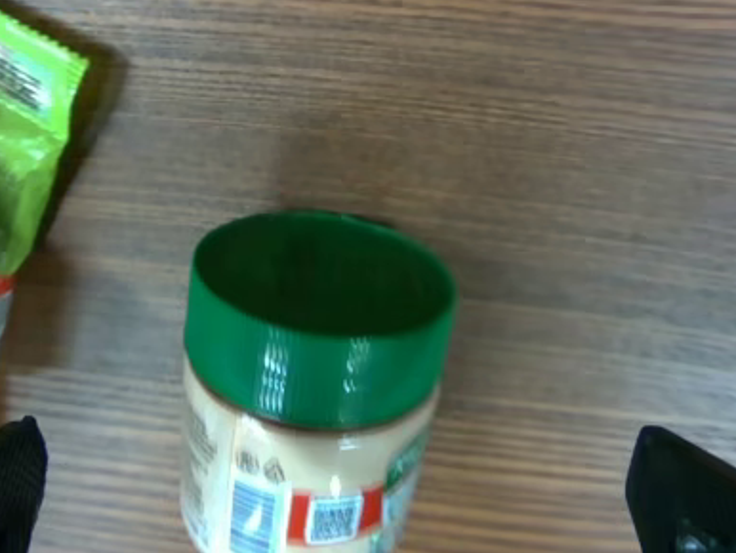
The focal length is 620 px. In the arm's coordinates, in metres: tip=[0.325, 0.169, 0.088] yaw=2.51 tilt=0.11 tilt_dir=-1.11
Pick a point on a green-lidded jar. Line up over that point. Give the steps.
Green-lidded jar: pixel (323, 294)
Where the gripper would land: (353, 325)
Offset right in the picture ≈ -0.008 m
Offset up in the picture ≈ 0.002 m
Picture right, in the arm's axes = (cos(yaw), sin(yaw)) = (cos(2.51), sin(2.51)) = (-0.807, 0.590)
Picture up, in the arm's axes = (-sin(yaw), cos(yaw)) = (-0.590, -0.807)
Move = offset right × picture right + offset up × picture up = -0.008 × (-0.807, 0.590) + 0.002 × (-0.590, -0.807) = (0.005, -0.006) m
Goal = tip + move = (0.325, 0.169) + (0.005, -0.006) = (0.330, 0.163) m
Distance to move = √(0.005² + (-0.006)²) = 0.008 m
Lined up before the move (within 0.02 m)? 0.008 < 0.02, so yes
